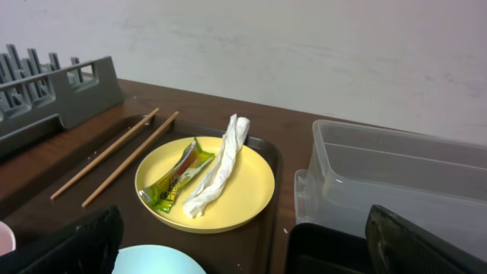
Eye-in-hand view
the green wrapper at x=160, y=194 lateral side vs the fingertips = left
sideways alignment to the yellow plate at x=244, y=199 = right by 0.3 cm
jaw tips to the yellow plate at x=244, y=199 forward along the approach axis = 19.0 cm
fingers to the green wrapper at x=160, y=194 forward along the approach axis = 17.2 cm
